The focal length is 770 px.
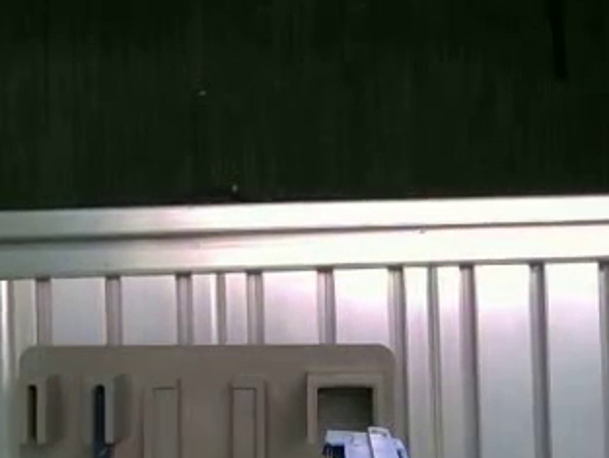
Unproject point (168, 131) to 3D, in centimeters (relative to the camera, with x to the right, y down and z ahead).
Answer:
(-22.3, -15.8, 129.2)

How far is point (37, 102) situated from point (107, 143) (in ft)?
0.444

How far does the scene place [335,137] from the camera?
128.4cm

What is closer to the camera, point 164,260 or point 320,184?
point 164,260

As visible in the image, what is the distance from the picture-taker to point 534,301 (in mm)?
428

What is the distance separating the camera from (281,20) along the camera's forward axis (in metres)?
1.305

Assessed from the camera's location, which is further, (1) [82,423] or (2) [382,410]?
(1) [82,423]

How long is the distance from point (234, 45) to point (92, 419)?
99.3 centimetres

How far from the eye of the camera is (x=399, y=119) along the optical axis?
4.214 ft

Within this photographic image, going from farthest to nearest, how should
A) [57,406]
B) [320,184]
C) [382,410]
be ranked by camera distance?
[320,184], [57,406], [382,410]

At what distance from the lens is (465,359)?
0.426 metres

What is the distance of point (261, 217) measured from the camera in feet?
1.431

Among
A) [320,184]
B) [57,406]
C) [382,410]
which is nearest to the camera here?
[382,410]

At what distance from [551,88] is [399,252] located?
37.59 inches

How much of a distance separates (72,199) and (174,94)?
0.240 metres

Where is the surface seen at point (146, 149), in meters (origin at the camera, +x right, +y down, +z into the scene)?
(-0.258, -0.129, 1.290)

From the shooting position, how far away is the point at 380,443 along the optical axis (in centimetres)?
22.2

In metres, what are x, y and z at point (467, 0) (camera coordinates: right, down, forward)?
(0.273, -0.377, 1.299)

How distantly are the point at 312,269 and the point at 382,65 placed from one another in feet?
3.007

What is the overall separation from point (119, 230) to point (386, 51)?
3.076ft

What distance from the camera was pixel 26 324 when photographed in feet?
1.425

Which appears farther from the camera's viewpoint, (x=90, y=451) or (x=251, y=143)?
(x=251, y=143)

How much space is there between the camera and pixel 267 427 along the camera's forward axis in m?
0.415
